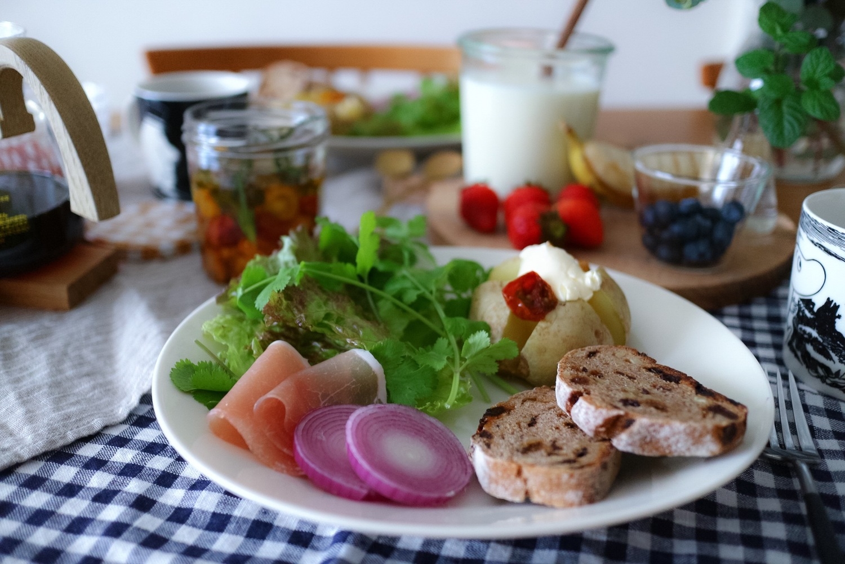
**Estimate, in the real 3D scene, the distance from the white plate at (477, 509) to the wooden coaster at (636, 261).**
25.6 cm

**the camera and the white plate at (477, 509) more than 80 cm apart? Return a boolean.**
false

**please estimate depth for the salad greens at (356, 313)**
46.8 cm

